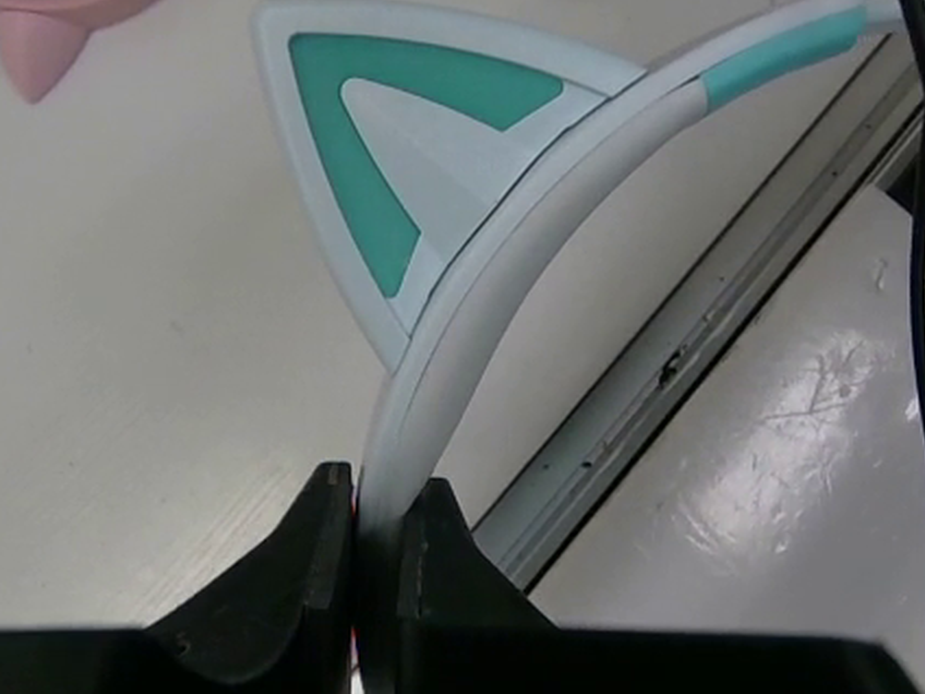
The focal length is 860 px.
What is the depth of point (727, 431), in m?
0.452
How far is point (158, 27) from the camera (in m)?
0.478
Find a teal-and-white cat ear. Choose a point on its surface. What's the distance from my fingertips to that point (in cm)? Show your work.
Where the fingertips would meet: pixel (386, 487), depth: about 14.9 cm
Teal-and-white cat ear: pixel (413, 110), depth: about 11.8 cm
Forward = object depth - fingertip depth = 11.8 - 14.9 = -3.1 cm
Right of the fingertips: about 0.5 cm
Down from the fingertips: about -5.5 cm
Total distance = sqrt(forward^2 + right^2 + down^2) = sqrt((-3.1)^2 + 0.5^2 + (-5.5)^2) = 6.3 cm
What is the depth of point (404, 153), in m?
0.119
